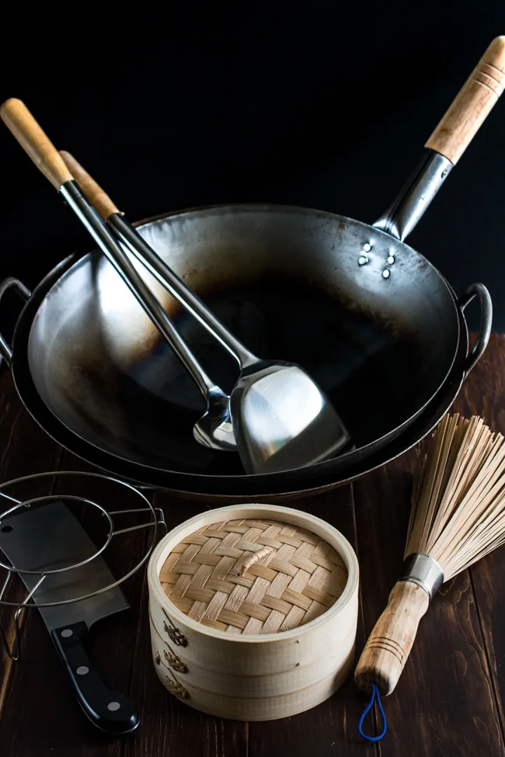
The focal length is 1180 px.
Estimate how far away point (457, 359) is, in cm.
100.9
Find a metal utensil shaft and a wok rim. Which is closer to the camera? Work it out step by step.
Metal utensil shaft: pixel (134, 282), depth ≈ 107.0 cm
Wok rim: pixel (194, 476), depth ≈ 89.7 cm
Comparison: 89.7 < 107.0
Closer: wok rim
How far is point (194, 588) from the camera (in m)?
0.842
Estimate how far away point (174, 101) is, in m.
1.170
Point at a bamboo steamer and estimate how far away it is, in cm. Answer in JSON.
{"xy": [253, 610], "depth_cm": 82.5}
